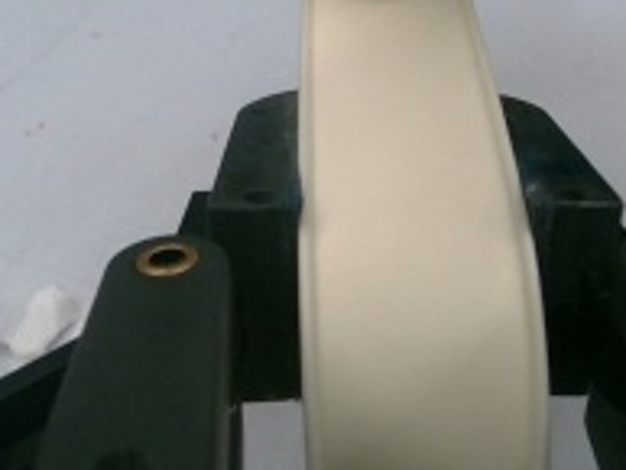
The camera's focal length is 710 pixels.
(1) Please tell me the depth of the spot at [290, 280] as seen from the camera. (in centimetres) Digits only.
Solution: 8.2
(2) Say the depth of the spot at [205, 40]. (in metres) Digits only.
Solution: 0.357
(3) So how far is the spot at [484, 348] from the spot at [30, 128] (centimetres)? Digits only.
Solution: 29.2
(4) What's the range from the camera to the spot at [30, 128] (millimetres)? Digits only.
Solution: 320
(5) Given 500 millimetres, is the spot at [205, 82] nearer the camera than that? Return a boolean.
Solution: True
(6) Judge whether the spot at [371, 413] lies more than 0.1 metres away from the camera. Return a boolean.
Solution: False
